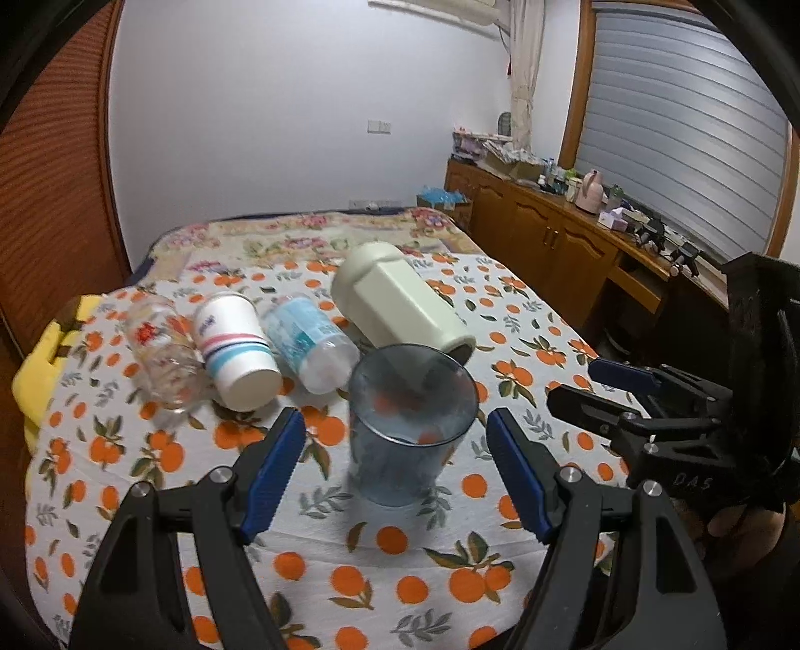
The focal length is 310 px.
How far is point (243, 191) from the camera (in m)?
1.778
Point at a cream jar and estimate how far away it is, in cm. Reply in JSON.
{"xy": [400, 310], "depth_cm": 25.6}
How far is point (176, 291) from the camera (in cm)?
34.2
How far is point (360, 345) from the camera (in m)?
0.318
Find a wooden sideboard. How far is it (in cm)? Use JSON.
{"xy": [550, 240], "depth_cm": 142.9}
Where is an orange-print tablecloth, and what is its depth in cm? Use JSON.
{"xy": [400, 550], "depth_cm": 16.6}
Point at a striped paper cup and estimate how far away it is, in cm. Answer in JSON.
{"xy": [238, 350], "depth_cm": 21.1}
